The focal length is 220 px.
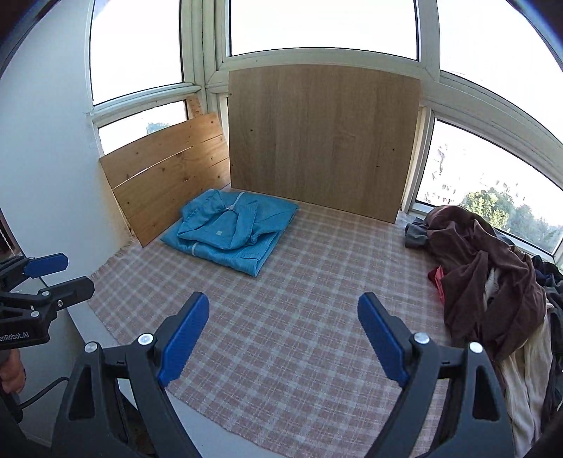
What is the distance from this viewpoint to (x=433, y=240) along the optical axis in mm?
425

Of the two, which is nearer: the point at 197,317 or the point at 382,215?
the point at 197,317

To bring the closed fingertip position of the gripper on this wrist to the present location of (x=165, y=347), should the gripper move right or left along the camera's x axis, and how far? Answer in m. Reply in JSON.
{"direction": "left", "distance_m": 0.044}

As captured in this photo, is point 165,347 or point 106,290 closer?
point 165,347

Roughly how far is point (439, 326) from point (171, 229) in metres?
0.64

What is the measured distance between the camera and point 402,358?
0.06 m

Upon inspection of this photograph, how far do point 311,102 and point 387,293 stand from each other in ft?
1.55

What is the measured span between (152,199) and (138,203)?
0.04m

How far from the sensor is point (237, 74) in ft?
1.62

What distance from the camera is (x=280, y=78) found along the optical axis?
1.506 ft

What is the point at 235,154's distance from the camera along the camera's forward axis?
2.122ft

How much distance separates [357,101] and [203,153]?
18.87 inches

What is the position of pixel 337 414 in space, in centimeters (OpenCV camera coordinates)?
(7.6, 24.9, 21.9)

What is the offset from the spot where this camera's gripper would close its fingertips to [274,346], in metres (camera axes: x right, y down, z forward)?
(-0.015, 0.139, 0.181)

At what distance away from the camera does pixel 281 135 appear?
552 mm

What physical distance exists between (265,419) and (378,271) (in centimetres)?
35.0

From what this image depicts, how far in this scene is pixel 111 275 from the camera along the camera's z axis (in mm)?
411

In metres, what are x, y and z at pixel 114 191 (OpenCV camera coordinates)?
(-0.407, -0.106, 0.399)

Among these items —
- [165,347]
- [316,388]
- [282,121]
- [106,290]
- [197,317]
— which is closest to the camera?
[165,347]

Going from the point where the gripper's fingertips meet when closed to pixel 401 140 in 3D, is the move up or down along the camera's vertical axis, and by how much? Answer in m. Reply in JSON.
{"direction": "up", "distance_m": 0.262}

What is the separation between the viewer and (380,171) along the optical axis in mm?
491

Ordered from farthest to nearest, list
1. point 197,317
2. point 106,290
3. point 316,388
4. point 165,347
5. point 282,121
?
point 282,121 > point 106,290 > point 316,388 > point 197,317 > point 165,347

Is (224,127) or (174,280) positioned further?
(224,127)

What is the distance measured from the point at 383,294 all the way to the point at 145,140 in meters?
0.67

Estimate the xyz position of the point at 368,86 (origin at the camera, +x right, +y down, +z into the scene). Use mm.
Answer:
(199, -347, 389)

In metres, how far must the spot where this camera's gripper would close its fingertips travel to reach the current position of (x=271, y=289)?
0.28

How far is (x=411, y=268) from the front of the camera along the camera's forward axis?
41.9 centimetres
